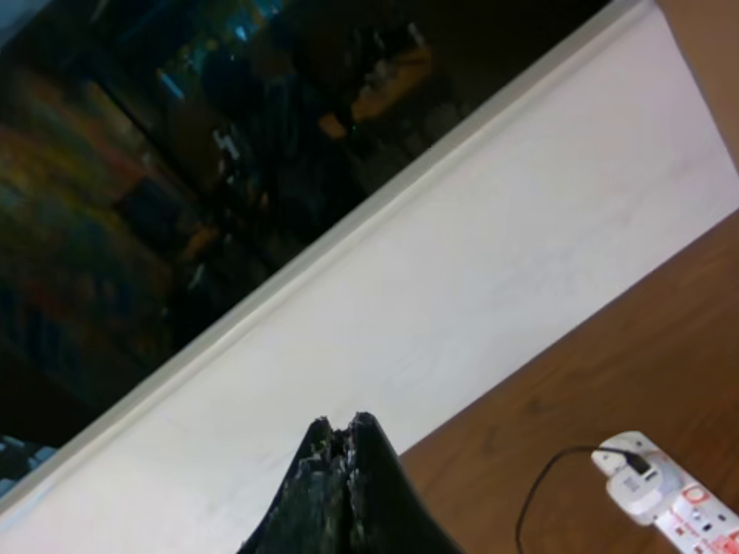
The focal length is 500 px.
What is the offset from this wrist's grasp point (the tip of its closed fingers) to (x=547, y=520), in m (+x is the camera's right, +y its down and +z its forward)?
(0.229, 0.270, 0.548)

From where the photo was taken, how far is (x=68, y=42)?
2.004 ft

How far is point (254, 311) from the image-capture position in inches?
27.39

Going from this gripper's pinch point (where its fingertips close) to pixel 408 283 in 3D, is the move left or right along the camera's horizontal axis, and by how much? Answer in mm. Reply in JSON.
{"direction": "right", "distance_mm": 63}

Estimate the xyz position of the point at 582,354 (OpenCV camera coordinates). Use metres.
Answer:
(0.323, 0.119, 0.792)

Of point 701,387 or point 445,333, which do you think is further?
point 445,333

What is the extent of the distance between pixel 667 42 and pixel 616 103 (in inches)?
3.79

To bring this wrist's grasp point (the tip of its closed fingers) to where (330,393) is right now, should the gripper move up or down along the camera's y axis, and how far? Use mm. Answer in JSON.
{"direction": "down", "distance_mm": 146}

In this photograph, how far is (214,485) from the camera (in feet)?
2.61

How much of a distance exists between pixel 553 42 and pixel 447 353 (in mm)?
495

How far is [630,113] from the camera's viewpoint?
71.8cm

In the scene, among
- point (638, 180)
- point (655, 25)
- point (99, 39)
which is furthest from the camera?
point (638, 180)

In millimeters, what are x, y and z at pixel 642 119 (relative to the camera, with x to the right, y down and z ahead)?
(379, -221, 726)

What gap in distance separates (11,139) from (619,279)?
914 millimetres

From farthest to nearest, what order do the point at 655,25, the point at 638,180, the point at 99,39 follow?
the point at 638,180 > the point at 655,25 > the point at 99,39

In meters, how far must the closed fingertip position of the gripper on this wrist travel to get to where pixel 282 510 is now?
0.03

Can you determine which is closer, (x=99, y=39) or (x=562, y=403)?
(x=99, y=39)

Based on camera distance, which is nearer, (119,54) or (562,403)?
(119,54)

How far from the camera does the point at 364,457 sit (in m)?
0.08

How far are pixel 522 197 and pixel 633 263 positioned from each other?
23.6cm

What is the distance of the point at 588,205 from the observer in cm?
75.9

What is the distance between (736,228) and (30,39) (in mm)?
1035

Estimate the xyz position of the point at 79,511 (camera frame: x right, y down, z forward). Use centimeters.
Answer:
(-46.3, 37.5, 75.7)

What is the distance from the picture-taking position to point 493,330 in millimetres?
803

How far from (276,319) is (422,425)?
1.049ft

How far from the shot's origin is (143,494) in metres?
0.77

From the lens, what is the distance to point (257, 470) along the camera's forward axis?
0.80m
